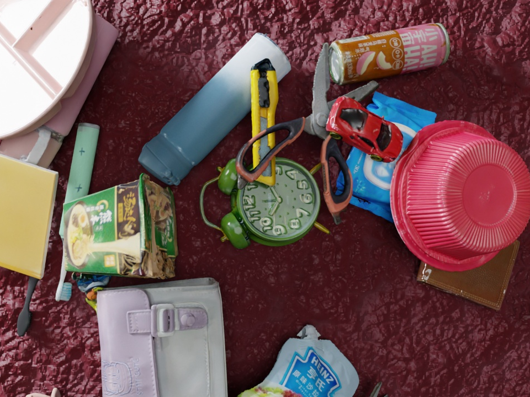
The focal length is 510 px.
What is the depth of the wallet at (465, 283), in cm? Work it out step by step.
Edge pixels: (417, 275), (511, 275)
Real size parallel to the image plane ≈ 12.5 cm
Apparent size = 511 − 417 = 94 px
Depth = focal length × real size / apparent size = 510 × 12.5 / 94 = 67.8 cm
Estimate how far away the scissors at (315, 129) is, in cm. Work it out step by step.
Edge pixels: (324, 43), (337, 223)
Real size parallel to the image plane ≈ 21.5 cm
Apparent size = √((337 − 324)² + (223 − 43)²) = 180 px
Depth = focal length × real size / apparent size = 510 × 21.5 / 180 = 60.9 cm
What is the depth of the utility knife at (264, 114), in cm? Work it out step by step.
Edge pixels: (264, 59), (266, 185)
Real size parallel to the image plane ≈ 15.0 cm
Apparent size = √((266 − 264)² + (185 − 59)²) = 126 px
Depth = focal length × real size / apparent size = 510 × 15.0 / 126 = 60.7 cm
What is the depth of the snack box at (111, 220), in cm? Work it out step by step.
Edge pixels: (59, 227), (176, 227)
Real size parallel to the image plane ≈ 13.6 cm
Apparent size = 176 − 59 = 117 px
Depth = focal length × real size / apparent size = 510 × 13.6 / 117 = 59.3 cm
